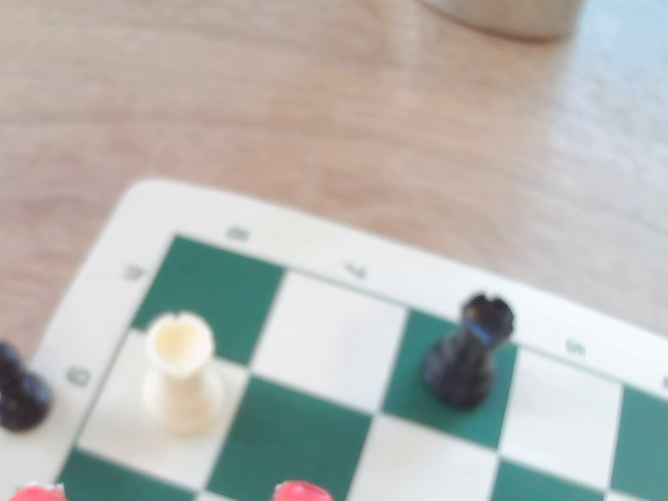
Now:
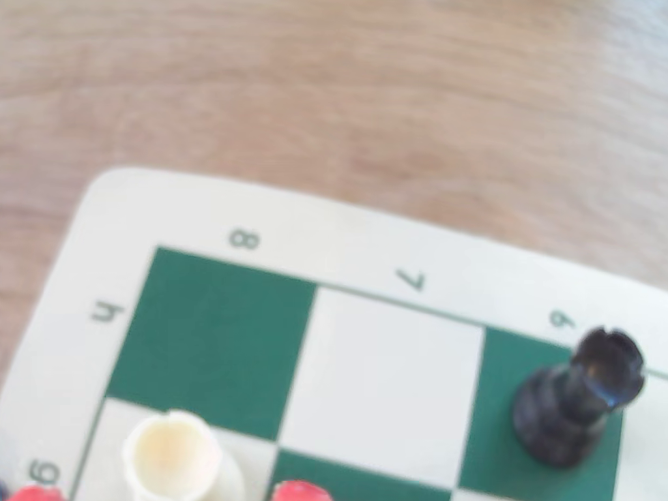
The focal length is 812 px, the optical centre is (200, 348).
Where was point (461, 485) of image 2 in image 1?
[381, 410]
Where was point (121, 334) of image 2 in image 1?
[144, 289]
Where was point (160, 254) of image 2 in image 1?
[177, 239]
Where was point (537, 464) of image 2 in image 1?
[442, 404]
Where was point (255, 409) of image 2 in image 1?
[235, 346]
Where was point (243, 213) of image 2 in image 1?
[239, 217]
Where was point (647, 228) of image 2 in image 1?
[546, 252]
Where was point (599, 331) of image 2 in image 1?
[481, 294]
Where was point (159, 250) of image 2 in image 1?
[176, 236]
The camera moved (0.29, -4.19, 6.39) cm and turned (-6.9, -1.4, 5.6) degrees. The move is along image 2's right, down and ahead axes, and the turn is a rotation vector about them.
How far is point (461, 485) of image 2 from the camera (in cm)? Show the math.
Same point in image 1: (381, 410)
Lens distortion: too large to triangulate
Depth by eye ≈ 15.5 cm
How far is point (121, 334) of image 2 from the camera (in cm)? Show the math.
Same point in image 1: (144, 289)
Lens distortion: small
Corrected for the turn = (144, 289) rotated by (6.9, 1.4, -5.6) degrees = (153, 195)
Shift in y = 195 − 334 = -139 px
Pixels from centre = 195 − 348 = -153 px
Depth = (focal length × move down − pixels from centre × move ahead) / shift = (812 × (-4.19) − (-153) × 6.39) / (-139) = (-3402.28 − (-977.67)) / (-139) = -2424.61 / (-139) = 17.4 cm
